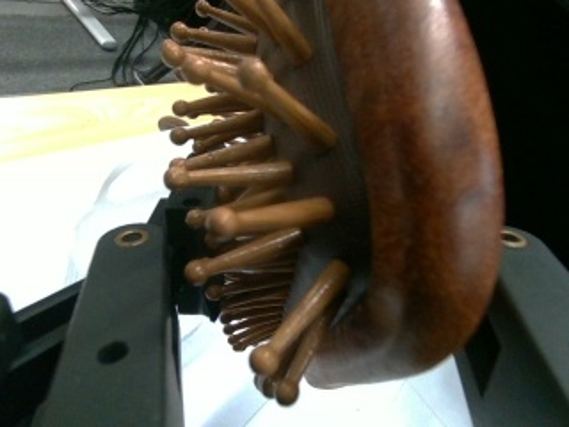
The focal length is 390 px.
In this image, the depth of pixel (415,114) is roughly 2.1 inches.
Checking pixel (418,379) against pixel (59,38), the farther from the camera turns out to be pixel (59,38).
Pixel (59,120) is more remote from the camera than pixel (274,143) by 12.5 inches.
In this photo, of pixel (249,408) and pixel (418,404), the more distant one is pixel (418,404).
